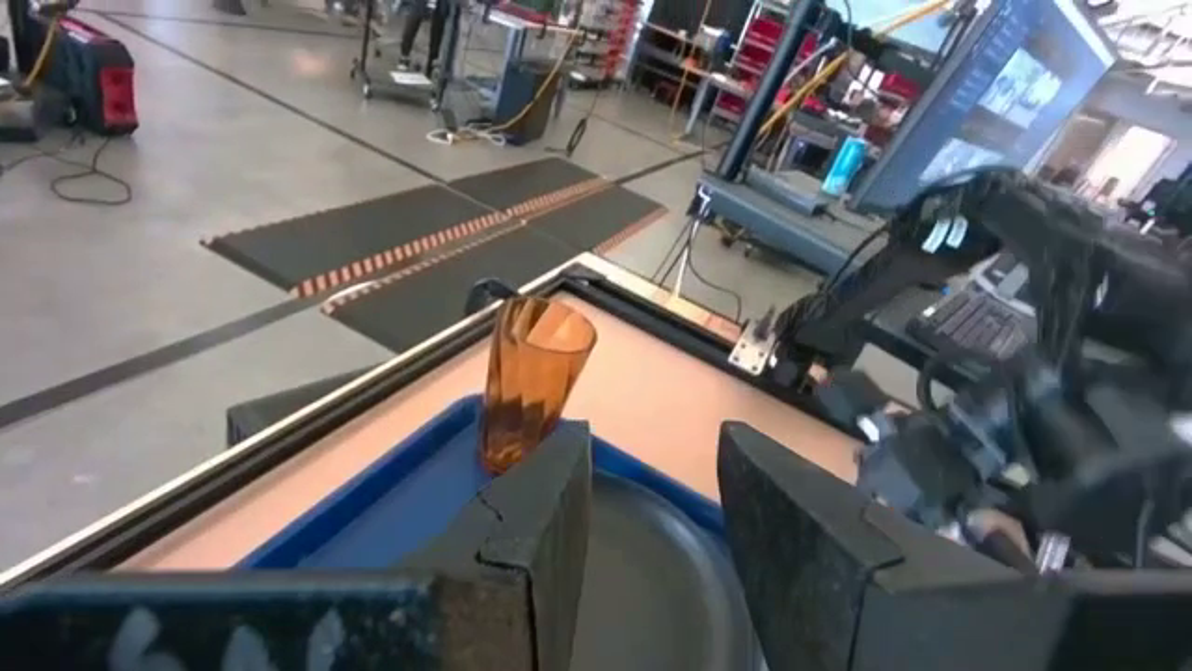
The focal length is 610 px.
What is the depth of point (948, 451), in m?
0.396
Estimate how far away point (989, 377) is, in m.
0.399
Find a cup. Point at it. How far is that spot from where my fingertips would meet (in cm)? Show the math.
Where the fingertips would meet: at (657, 446), depth ~ 11.0 cm
Cup: at (544, 336), depth ~ 55.6 cm
Ahead = object depth - fingertip depth = 55.6 - 11.0 = 44.6 cm
Right of the fingertips ~ -6.2 cm
Down from the fingertips ~ -2.3 cm
Straight-line distance = sqrt(ahead**2 + right**2 + down**2) = sqrt(44.6**2 + (-6.2)**2 + (-2.3)**2) = 45.1 cm
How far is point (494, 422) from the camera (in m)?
0.564
